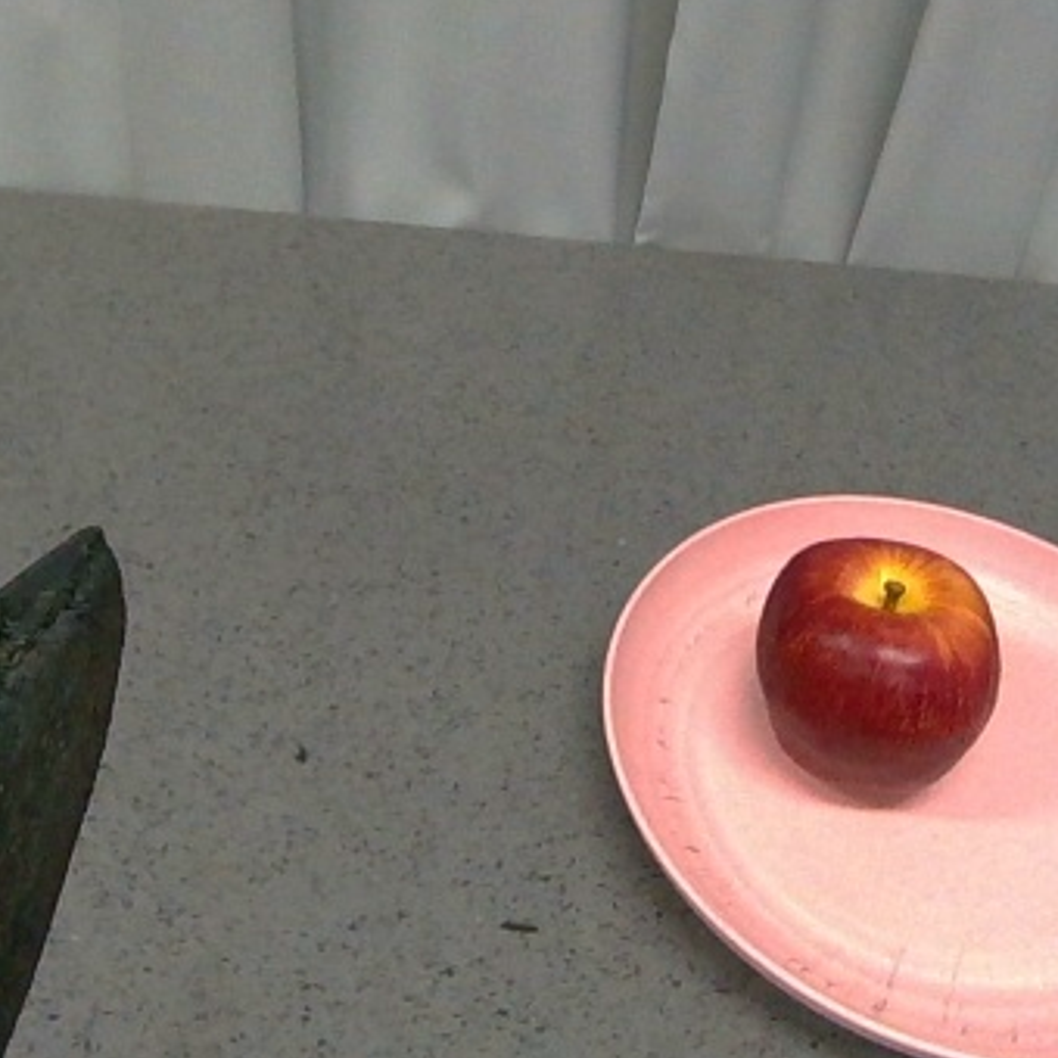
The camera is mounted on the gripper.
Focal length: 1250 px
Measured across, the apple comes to 3 inches.
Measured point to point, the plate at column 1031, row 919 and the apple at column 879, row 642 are 4 inches apart.
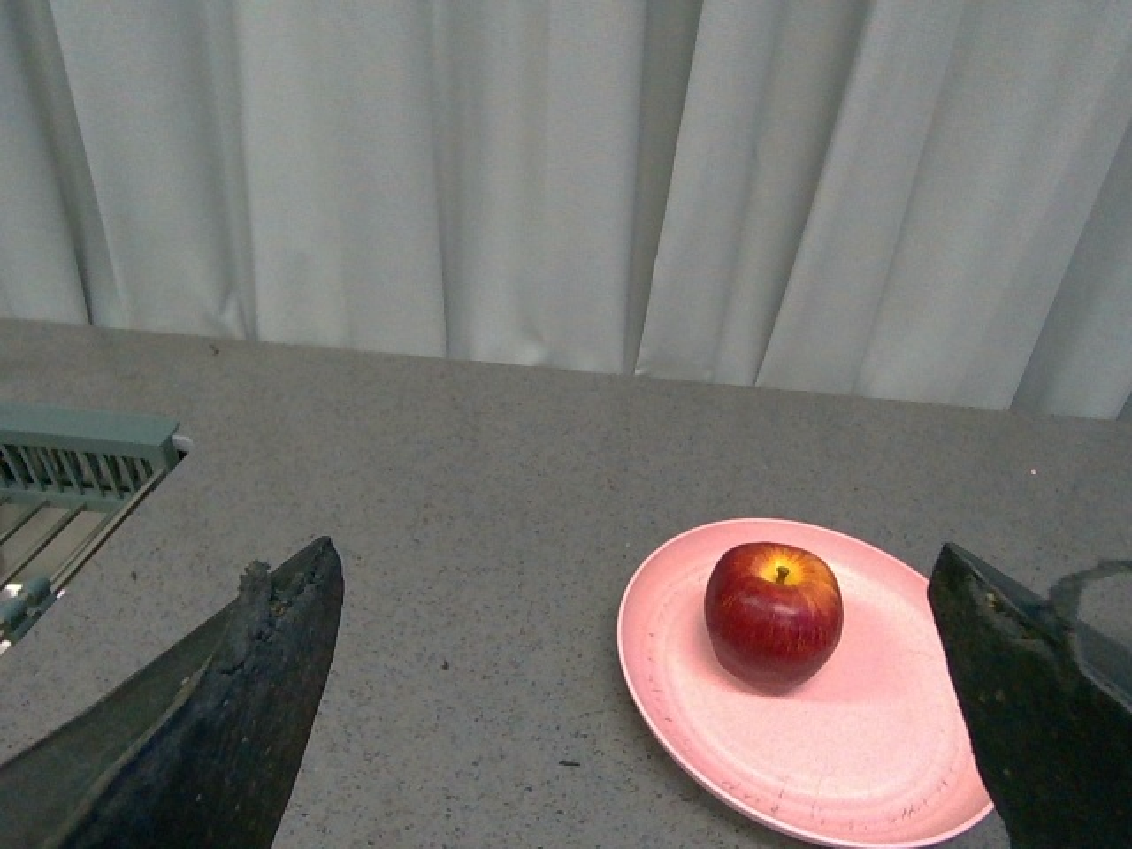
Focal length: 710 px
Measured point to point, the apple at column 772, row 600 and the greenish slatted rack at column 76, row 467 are 23 inches apart.
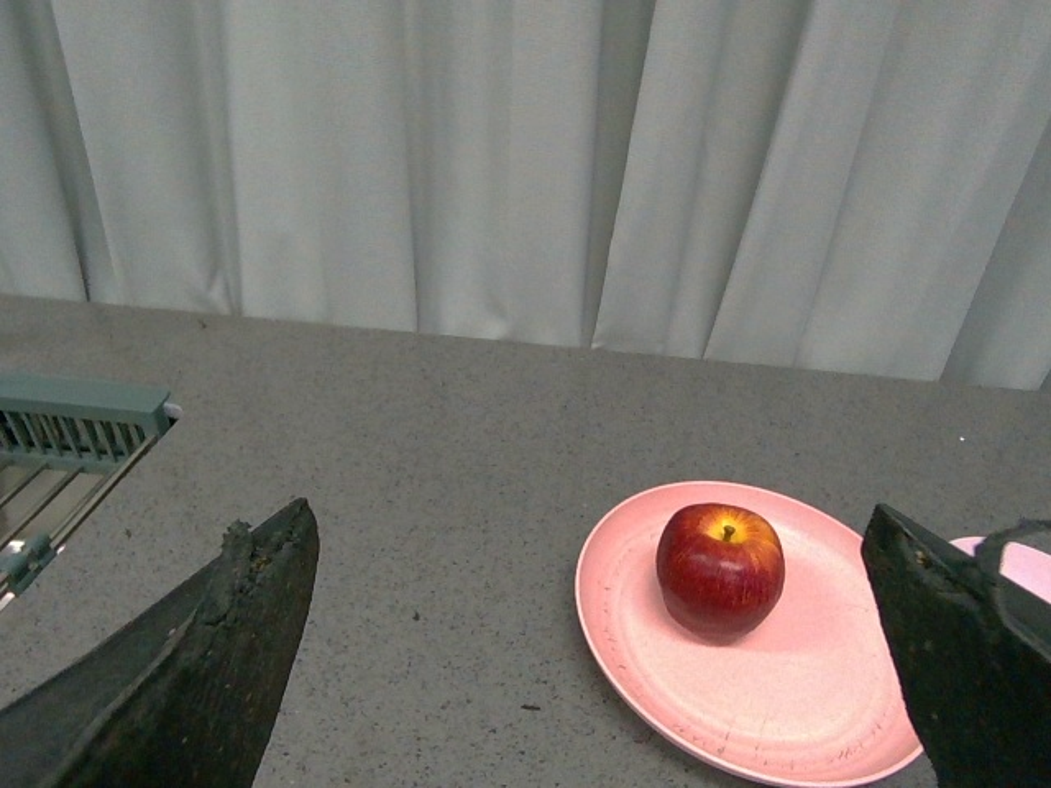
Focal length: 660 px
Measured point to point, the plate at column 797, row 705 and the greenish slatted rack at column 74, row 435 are 25 inches apart.
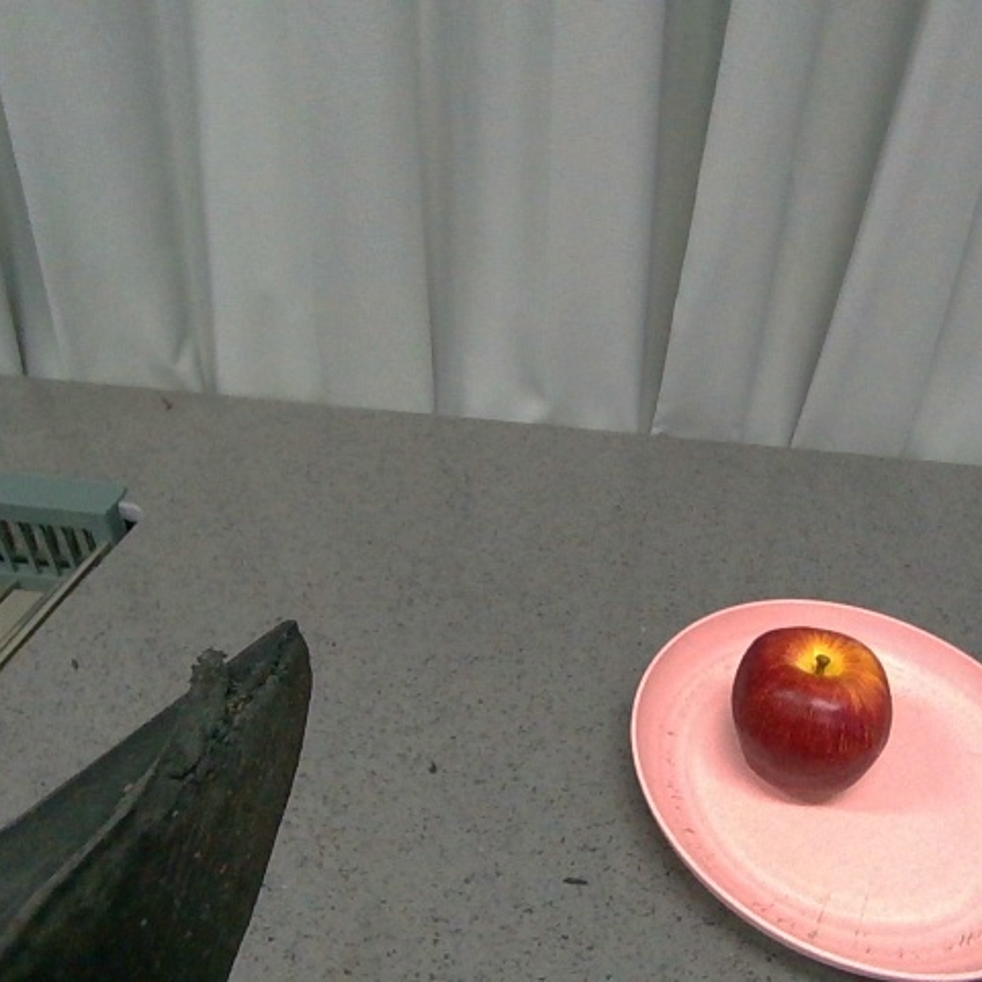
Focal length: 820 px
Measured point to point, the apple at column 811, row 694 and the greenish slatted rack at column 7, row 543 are 23 inches apart.
